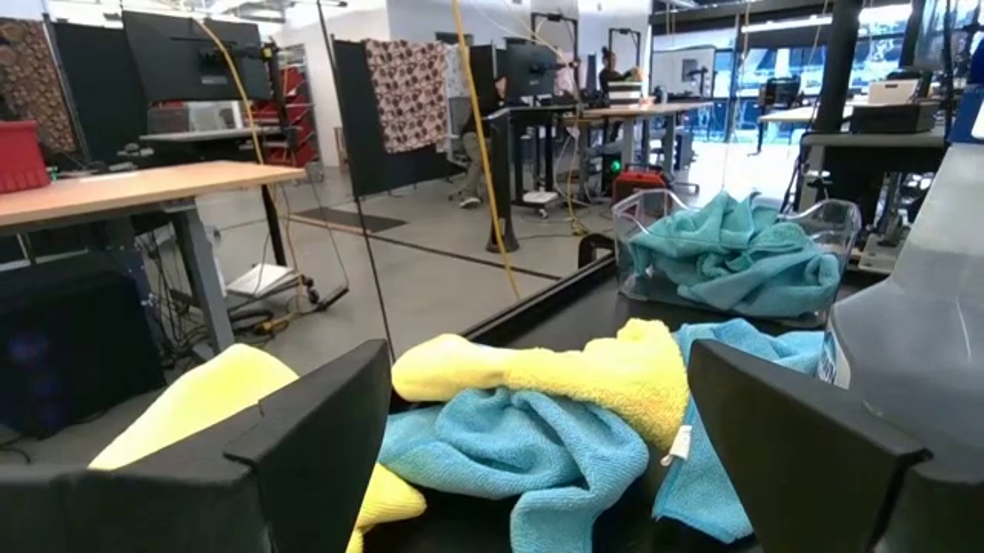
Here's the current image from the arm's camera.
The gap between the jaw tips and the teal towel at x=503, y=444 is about 0.214 m.
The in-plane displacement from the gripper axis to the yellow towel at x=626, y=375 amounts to 0.073 m to the right and 0.111 m down.
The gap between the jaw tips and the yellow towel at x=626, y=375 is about 0.228 m.
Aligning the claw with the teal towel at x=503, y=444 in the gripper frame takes 0.006 m to the left and 0.144 m down.
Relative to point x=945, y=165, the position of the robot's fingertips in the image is lower.
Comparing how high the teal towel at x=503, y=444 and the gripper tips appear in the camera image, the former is lower.
